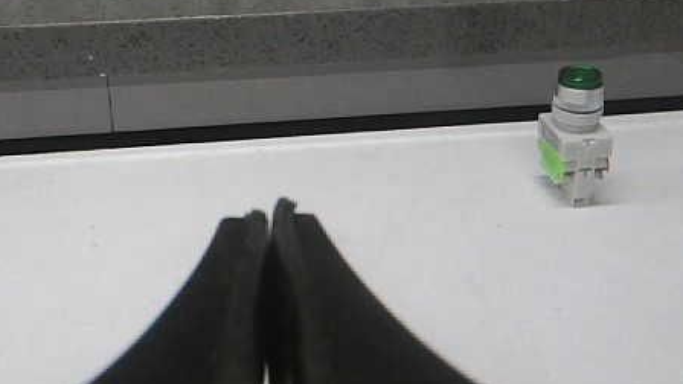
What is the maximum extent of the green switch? 84mm
